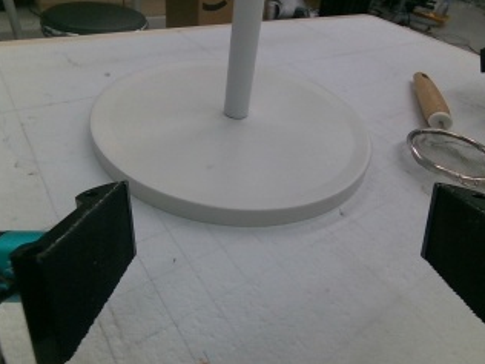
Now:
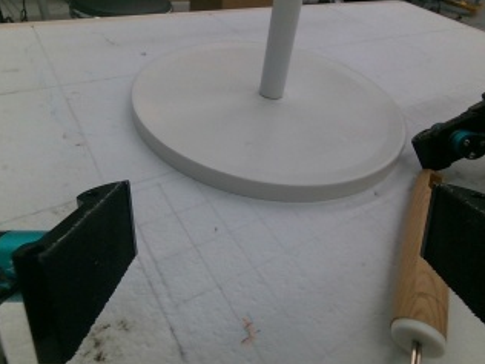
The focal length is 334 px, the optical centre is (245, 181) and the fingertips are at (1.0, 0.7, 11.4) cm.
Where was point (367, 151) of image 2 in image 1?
[333, 169]
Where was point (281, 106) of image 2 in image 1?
[246, 126]
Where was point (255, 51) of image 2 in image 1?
[219, 69]
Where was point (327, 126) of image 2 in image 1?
[292, 145]
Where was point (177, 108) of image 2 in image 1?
[137, 131]
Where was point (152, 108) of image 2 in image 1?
[112, 132]
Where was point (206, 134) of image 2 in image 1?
[167, 158]
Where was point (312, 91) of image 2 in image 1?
[278, 109]
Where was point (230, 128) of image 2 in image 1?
[192, 151]
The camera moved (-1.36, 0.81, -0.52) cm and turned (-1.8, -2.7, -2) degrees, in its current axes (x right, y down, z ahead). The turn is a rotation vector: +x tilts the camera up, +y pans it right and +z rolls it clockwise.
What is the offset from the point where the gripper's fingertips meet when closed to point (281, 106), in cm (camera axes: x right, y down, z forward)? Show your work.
In image 1: (246, 126)
Lens distortion: small
Corrected for the turn = (246, 126) rotated by (1.8, 2.7, 2) degrees = (264, 115)
Parallax in x = 264 - 281 = -17 px
Pixels from centre = 264 - 245 = 19 px
Depth = (focal length · move right - pixels from centre · move ahead) / parallax = (334 · (-1.36) - 19 · (-0.52)) / (-17) = (-454.24 - (-9.88)) / (-17) = -444.36 / (-17) = 26.1 cm
Right of the camera = (x - centre x) · depth / focal length = (281 - 245) · 26.1 / 334 = 2.8 cm
Down from the camera = (y - centre y) · depth / focal length = (106 - 181) · 26.1 / 334 = -5.9 cm
From the fingertips = (right, down, depth) - fingertips = (2.8, -5.9, 26.1) - (1.0, 0.7, 11.4) = (1.8, -6.6, 14.7) cm
Between the fingers? no
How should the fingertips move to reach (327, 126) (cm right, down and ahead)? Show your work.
In image 1: (292, 145)
Lens distortion: small
Corrected for the turn = (292, 145) rotated by (1.8, 2.7, 2) degrees = (310, 136)
Parallax in x = 310 - 327 = -17 px
Pixels from centre = 310 - 245 = 65 px
Depth = (focal length · move right - pixels from centre · move ahead) / parallax = (334 · (-1.36) - 65 · (-0.52)) / (-17) = (-454.24 - (-33.8)) / (-17) = -420.44 / (-17) = 24.7 cm
Right of the camera = (x - centre x) · depth / focal length = (327 - 245) · 24.7 / 334 = 6.1 cm
Down from the camera = (y - centre y) · depth / focal length = (126 - 181) · 24.7 / 334 = -4.1 cm
From the fingertips = (right, down, depth) - fingertips = (6.1, -4.1, 24.7) - (1.0, 0.7, 11.4) = (5.1, -4.8, 13.3) cm
Between the fingers? no
